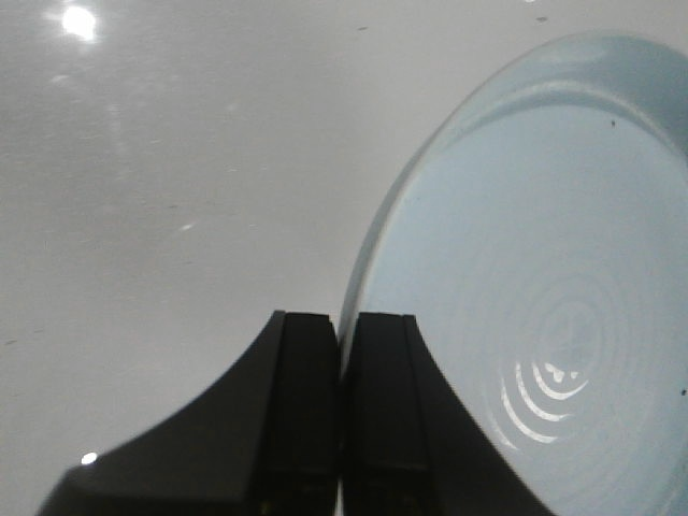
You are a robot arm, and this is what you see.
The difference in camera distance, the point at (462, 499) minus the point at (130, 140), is -19.7cm.
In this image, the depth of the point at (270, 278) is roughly 29.1cm.
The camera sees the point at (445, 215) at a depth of 14.7cm.
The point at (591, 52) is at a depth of 15.1cm.
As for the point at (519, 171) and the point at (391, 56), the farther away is the point at (391, 56).
